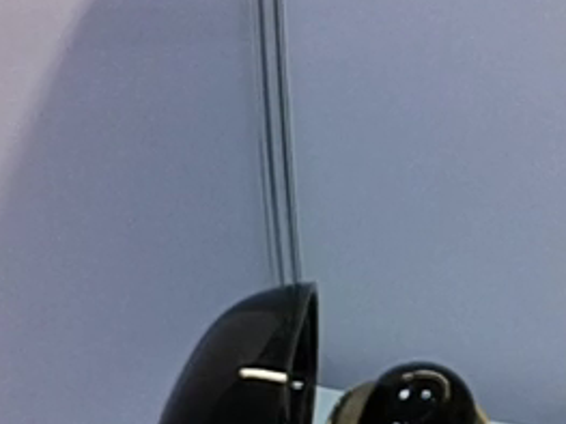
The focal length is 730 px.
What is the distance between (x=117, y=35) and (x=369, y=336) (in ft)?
1.729

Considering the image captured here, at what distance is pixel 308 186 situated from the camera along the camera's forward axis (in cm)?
100.8

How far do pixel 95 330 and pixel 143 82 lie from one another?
0.902 feet

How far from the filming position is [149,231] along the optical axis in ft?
2.745

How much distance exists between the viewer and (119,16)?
2.518 ft

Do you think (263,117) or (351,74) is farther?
(263,117)

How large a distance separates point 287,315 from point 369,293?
2.967 ft

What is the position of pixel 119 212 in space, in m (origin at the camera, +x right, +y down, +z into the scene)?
(-0.179, -0.001, 0.792)

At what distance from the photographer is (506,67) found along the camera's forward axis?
0.808 meters

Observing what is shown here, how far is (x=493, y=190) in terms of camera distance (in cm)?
85.0

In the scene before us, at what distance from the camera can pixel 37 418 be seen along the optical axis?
27.79 inches

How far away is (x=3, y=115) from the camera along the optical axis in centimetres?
65.9

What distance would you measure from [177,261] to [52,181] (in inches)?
8.50

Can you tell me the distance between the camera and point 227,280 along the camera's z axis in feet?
3.159

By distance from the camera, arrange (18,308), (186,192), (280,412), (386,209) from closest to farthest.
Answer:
(280,412) < (18,308) < (186,192) < (386,209)

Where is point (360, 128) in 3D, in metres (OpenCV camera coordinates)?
(0.099, -0.109, 0.940)

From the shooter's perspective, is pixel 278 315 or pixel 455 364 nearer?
pixel 278 315

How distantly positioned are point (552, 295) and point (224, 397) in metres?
0.820

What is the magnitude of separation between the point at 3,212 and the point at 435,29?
528 millimetres

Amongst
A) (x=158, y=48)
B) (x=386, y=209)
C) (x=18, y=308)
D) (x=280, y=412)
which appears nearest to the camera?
(x=280, y=412)

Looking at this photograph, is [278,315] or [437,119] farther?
[437,119]

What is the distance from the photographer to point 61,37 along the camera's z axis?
0.707m

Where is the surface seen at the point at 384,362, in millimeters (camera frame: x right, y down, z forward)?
(139, 210, 999)
